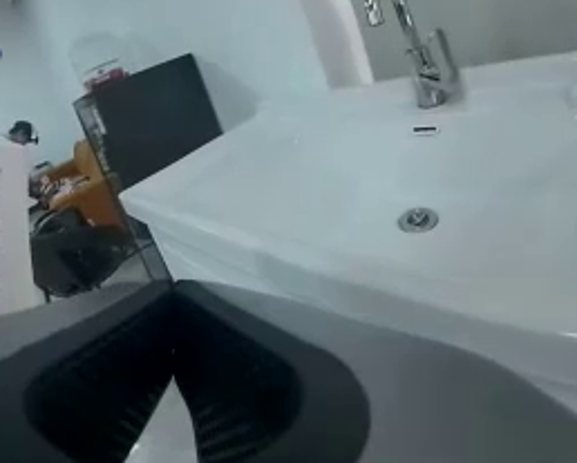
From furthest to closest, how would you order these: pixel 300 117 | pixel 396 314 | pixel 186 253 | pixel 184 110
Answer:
pixel 184 110, pixel 300 117, pixel 186 253, pixel 396 314

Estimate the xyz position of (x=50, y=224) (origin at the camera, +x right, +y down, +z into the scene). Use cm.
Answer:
(-88.2, 3.0, 110.7)

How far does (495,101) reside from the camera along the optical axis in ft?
1.724

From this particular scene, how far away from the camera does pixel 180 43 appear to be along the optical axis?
1.025 m

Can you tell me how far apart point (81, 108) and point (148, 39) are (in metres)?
0.425

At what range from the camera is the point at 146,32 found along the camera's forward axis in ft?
3.646

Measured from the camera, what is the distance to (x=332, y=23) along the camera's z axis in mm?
752

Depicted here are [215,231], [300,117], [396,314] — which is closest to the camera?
[396,314]

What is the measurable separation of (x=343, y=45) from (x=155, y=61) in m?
0.840

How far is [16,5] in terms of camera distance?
2.271 meters

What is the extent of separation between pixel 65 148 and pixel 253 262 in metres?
3.676

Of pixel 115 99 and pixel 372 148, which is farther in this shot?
pixel 115 99

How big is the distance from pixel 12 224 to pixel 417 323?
306 millimetres

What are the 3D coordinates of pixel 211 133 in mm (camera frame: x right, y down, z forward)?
(-267, -341, 1155)

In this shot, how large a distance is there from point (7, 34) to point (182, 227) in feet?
12.520

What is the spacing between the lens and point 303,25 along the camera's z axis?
71.0cm

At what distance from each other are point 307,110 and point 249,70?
268 mm

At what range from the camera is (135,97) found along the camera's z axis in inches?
36.16

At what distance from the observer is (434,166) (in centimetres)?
49.5

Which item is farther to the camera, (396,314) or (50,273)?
(50,273)

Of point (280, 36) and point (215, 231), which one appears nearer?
point (215, 231)

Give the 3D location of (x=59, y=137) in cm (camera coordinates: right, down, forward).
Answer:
(-247.4, -89.5, 304.0)

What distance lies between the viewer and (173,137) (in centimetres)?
105.5
